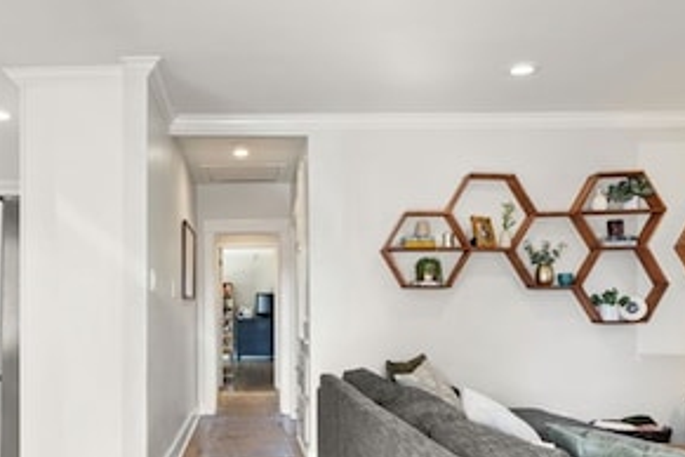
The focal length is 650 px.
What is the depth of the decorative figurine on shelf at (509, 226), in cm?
455.5
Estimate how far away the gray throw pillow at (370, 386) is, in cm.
340.8
